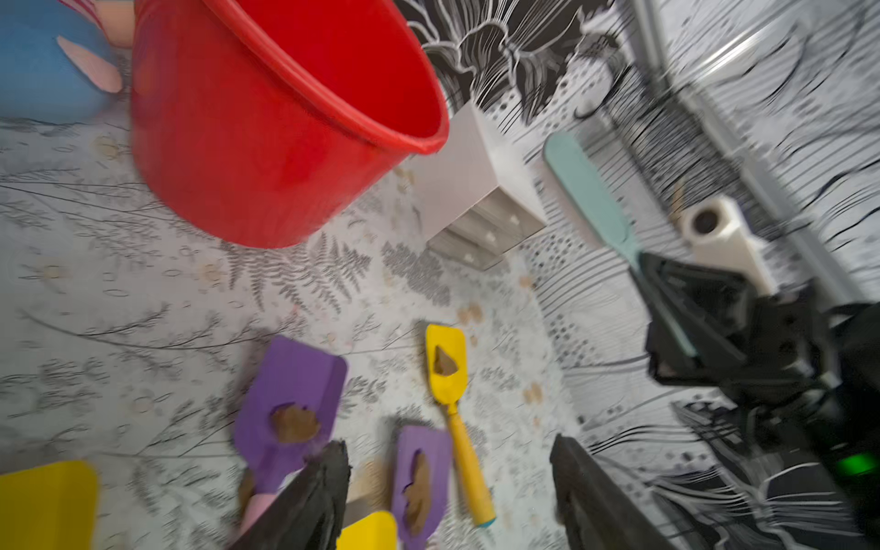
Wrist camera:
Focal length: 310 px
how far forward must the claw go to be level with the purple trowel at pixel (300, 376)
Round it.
13 cm
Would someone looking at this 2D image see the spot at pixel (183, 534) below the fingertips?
Yes
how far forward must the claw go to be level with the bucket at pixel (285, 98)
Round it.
12 cm
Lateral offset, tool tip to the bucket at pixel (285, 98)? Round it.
8 cm to the left
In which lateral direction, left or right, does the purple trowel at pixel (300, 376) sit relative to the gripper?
Left
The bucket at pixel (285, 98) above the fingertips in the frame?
Yes
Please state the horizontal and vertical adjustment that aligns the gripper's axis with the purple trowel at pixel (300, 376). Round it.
12 cm to the left; 10 cm down
